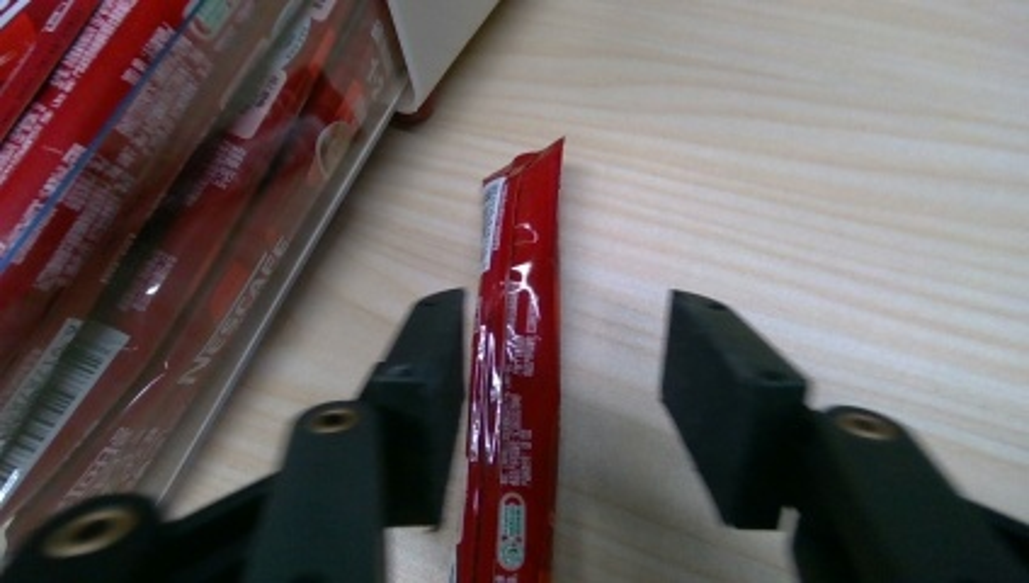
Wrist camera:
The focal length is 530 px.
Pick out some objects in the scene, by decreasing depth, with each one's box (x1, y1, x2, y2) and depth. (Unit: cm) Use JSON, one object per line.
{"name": "red snack stick packet", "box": [454, 141, 563, 583], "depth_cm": 12.0}
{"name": "red snack stick packet", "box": [10, 10, 386, 539], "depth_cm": 10.5}
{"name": "red snack stick packet", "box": [0, 0, 352, 513], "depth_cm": 9.8}
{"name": "clear plastic box", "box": [0, 0, 408, 544], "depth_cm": 9.5}
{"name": "red snack stick packet", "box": [0, 0, 279, 355], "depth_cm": 8.0}

